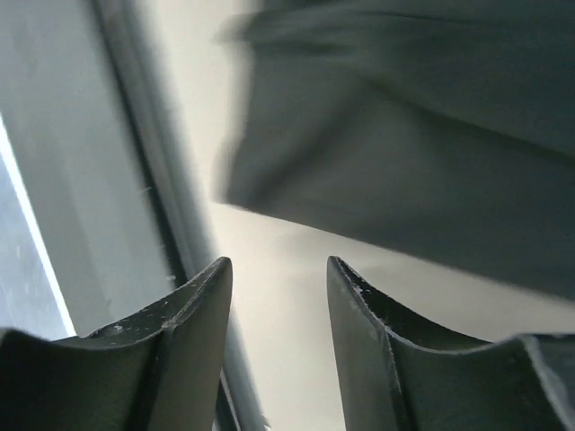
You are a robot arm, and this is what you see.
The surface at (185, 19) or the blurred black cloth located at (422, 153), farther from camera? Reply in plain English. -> Of the pair the surface at (185, 19) and the blurred black cloth located at (422, 153), the one farther out is the surface at (185, 19).
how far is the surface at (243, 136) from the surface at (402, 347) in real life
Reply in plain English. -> The surface at (243, 136) lies at a distance from the surface at (402, 347) of about 14.1 cm.
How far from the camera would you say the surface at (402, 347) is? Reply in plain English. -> The camera depth at the surface at (402, 347) is 6.2 cm.
